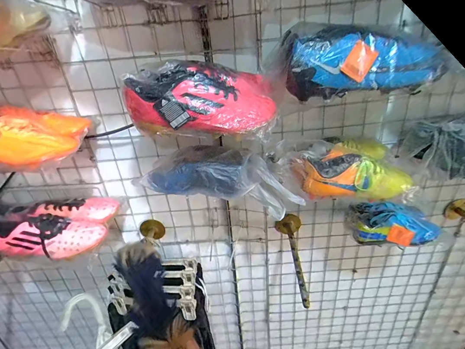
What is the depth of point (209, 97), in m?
0.40
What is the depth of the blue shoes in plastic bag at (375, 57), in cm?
42.1
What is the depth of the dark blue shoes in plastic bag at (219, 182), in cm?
54.1
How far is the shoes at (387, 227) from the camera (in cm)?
63.4
